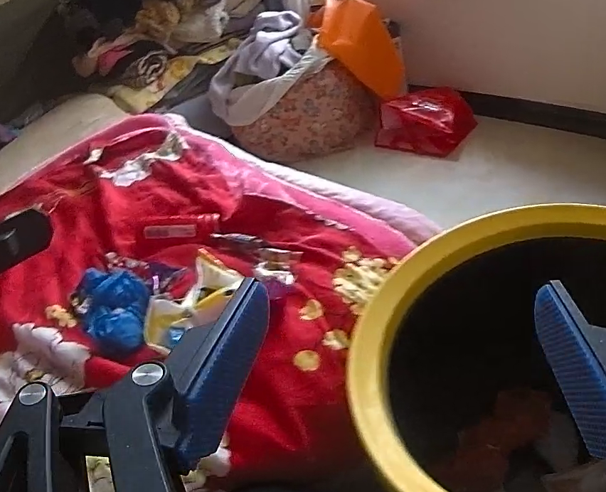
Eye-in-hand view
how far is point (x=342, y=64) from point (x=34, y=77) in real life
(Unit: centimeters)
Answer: 164.4 cm
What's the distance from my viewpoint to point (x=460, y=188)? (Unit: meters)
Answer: 1.266 m
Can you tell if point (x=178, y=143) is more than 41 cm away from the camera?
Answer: yes
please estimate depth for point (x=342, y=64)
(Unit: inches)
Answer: 59.1 in
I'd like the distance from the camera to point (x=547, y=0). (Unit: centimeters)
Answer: 107.0 cm
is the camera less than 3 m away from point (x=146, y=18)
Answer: yes
